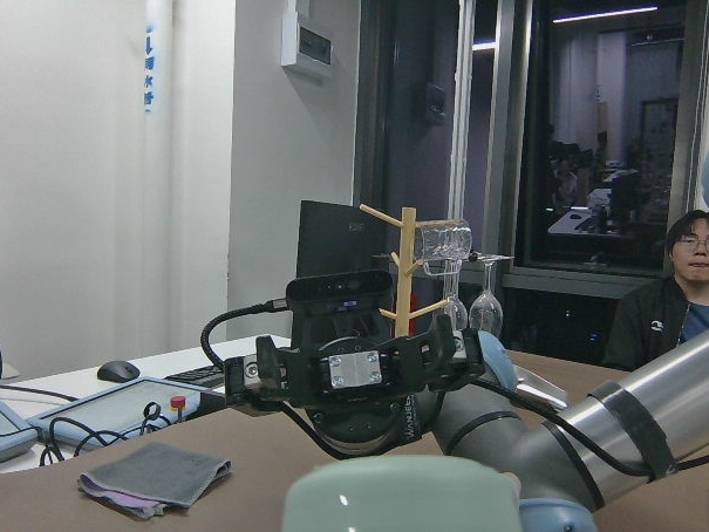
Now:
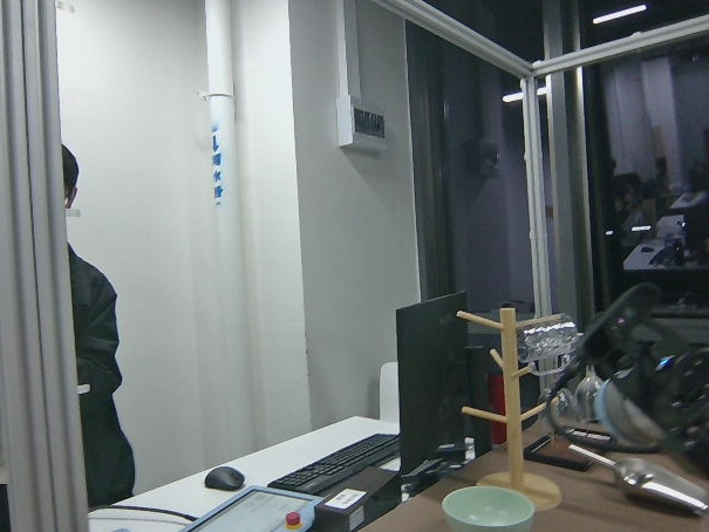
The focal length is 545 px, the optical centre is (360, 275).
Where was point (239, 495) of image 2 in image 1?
[129, 383]
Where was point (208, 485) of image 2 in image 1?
[101, 377]
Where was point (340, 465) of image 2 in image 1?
hidden
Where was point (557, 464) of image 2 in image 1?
hidden
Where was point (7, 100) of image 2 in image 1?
out of view
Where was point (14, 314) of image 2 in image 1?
out of view
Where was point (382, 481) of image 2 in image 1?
hidden
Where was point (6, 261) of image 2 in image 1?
out of view
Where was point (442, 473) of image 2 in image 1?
hidden
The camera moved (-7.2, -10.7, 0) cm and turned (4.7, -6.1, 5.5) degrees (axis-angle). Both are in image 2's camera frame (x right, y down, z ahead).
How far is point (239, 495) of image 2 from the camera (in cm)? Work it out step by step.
Same point in image 1: (129, 383)
Lens distortion: small
Without the rotation = (129, 383) rotated by (-4.7, 6.1, -5.5) degrees = (204, 444)
Disparity in y = 444 - 495 = -51 px
Pixels from centre = 444 - 275 = 169 px
Depth = (focal length * move down - pixels from centre * move ahead) / disparity = (545 * (-10.7) - 169 * 0) / (-51) = (-5831.5 - 0) / (-51) = -5831.5 / (-51) = 114.3 cm
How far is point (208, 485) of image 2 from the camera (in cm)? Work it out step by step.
Same point in image 1: (101, 377)
Lens distortion: small
Without the rotation = (101, 377) rotated by (-4.7, 6.1, -5.5) degrees = (177, 440)
Disparity in y = 440 - 485 = -45 px
Pixels from centre = 440 - 275 = 165 px
Depth = (focal length * move down - pixels from centre * move ahead) / disparity = (545 * (-10.7) - 165 * 0) / (-45) = (-5831.5 - 0) / (-45) = -5831.5 / (-45) = 129.6 cm
